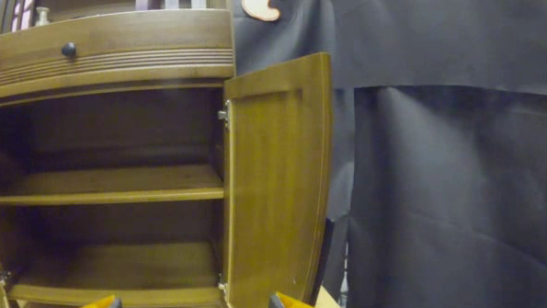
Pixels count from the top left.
Point 334,248 and the brown wooden shoe cabinet located at 90,46 sit about 120.9 centimetres from each other.
Along the camera's viewing axis, the brown wooden shoe cabinet located at 90,46 is 39.5 centimetres out.
As for point 334,248 and point 109,184, the farther away is point 334,248.
In this image, the depth of point 44,83 is roughly 37.0 centimetres.
Relative to the camera, point 255,202 sits at a depth of 40.7 centimetres.
The depth of point 66,298 is 44.5 centimetres.
The distance from the camera to point 319,232 comes out to 26.7 centimetres.
